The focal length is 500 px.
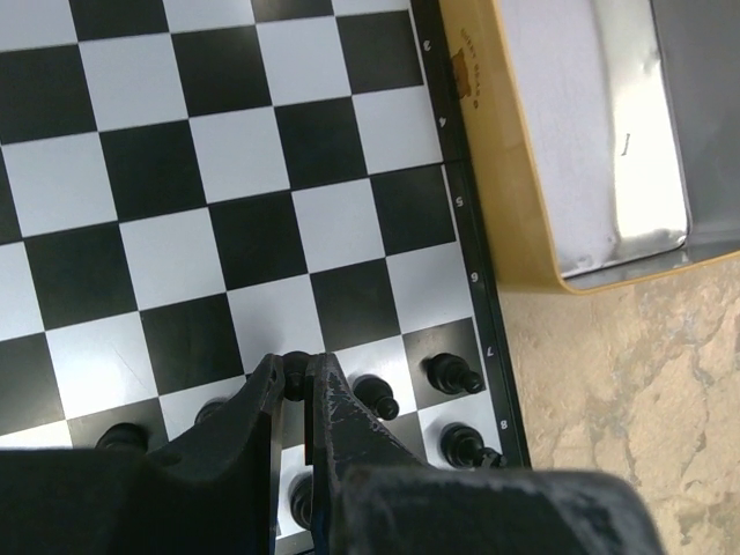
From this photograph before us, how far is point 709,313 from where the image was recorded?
10.40 inches

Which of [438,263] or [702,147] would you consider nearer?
[438,263]

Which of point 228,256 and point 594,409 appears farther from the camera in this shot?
point 594,409

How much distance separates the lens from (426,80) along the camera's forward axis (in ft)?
0.666

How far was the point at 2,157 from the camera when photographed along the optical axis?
0.517 ft

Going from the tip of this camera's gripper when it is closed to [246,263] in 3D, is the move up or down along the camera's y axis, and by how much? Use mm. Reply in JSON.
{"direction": "up", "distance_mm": 32}

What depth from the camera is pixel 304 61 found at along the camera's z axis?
189mm

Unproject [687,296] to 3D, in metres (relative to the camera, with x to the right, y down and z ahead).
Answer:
(0.158, 0.010, 0.260)

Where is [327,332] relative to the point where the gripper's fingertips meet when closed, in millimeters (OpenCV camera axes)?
(3, -5, 43)

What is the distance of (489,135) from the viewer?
0.195m

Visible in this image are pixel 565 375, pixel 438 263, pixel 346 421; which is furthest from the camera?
pixel 565 375

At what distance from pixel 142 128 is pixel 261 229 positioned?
5.5 cm

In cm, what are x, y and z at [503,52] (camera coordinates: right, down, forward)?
(4.6, -7.8, 17.7)

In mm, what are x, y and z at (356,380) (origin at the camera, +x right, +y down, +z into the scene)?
(-6, 40, 192)

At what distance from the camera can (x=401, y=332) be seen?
0.198 meters

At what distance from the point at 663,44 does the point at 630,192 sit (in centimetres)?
7.4

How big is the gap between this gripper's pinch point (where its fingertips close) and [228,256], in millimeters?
57

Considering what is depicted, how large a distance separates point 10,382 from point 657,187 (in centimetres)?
28.6

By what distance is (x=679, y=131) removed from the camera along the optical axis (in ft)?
0.822

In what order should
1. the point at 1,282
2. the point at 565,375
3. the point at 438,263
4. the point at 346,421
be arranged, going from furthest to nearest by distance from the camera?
the point at 565,375 → the point at 438,263 → the point at 1,282 → the point at 346,421

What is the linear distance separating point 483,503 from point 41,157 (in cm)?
18.4

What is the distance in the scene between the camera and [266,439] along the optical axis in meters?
0.084

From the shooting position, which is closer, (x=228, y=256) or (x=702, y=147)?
(x=228, y=256)

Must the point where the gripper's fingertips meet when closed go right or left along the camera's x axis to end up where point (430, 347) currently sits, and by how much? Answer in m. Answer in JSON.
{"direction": "right", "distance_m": 0.043}

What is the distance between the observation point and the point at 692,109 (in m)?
0.243

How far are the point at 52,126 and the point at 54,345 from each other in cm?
7.5

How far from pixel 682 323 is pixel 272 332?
20.7cm
